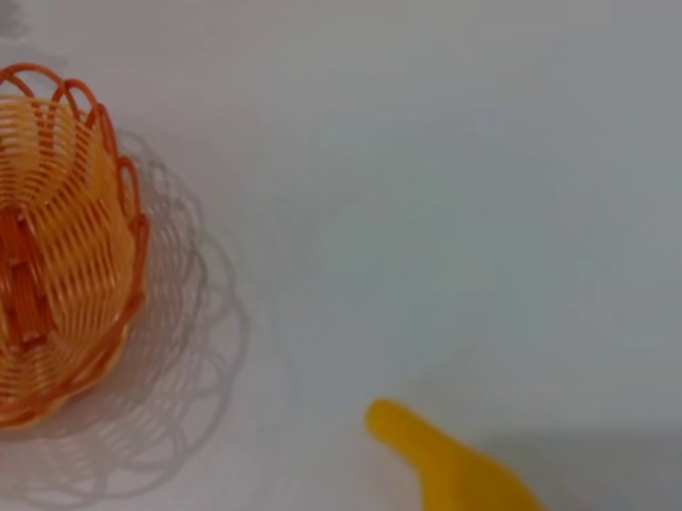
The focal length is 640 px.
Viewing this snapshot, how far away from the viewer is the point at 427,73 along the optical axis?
32.8 centimetres

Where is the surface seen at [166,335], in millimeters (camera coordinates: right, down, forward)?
(-70, 31, 252)

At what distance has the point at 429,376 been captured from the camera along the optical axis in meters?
0.229

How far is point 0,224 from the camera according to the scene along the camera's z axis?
0.288 meters

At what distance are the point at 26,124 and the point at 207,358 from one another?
0.487 feet

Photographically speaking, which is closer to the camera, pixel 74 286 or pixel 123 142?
pixel 74 286

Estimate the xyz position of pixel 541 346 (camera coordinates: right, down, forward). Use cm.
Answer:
(6.9, 3.2, 23.1)

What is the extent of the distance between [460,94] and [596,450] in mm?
180

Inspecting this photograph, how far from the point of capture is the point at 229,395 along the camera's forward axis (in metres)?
0.234

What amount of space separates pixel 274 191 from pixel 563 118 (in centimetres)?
13.7

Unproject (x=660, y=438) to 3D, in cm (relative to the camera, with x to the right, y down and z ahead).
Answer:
(9.9, 5.8, 20.7)

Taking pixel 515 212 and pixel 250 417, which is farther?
pixel 515 212

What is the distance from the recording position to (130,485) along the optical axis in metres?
0.218

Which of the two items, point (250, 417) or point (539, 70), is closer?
point (250, 417)

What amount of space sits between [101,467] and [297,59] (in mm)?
225

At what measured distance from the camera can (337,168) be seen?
0.296 meters

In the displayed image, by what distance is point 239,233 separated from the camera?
10.99 inches

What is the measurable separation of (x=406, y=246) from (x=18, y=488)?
0.165 meters

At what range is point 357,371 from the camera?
0.765 feet

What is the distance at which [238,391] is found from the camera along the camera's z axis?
9.22 inches

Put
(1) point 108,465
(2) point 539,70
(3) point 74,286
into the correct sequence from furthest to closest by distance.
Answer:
(2) point 539,70 > (3) point 74,286 > (1) point 108,465

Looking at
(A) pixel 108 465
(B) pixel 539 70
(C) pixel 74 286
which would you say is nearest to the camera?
(A) pixel 108 465

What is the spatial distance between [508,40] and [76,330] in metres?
0.250
